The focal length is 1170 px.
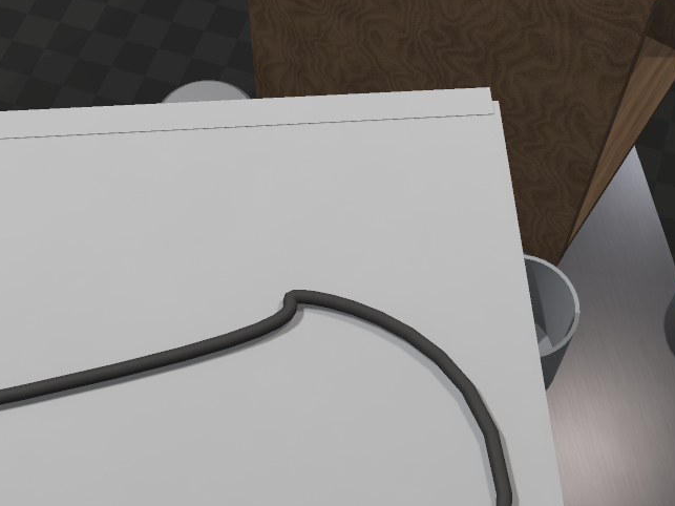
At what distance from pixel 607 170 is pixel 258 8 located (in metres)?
0.31

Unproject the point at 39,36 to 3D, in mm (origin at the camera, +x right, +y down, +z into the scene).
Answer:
(-261, -190, 1022)

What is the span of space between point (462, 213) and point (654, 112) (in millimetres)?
462

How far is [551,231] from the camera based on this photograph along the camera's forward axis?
0.88m

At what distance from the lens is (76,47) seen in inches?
40.02

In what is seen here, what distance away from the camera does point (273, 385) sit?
53.3cm

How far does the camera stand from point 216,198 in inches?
22.83

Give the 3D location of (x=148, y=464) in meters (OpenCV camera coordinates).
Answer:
(-0.083, 0.093, 0.514)

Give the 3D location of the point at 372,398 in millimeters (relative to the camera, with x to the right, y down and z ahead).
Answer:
(16, 66, 530)

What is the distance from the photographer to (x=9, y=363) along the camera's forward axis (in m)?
0.54

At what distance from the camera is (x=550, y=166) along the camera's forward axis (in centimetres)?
81.4

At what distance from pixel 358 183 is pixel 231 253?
2.90 inches

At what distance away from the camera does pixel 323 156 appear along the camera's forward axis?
59.2 centimetres

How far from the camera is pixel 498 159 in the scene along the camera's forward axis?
59.3 cm

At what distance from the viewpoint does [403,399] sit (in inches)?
20.87

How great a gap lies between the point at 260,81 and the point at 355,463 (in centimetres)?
50.1
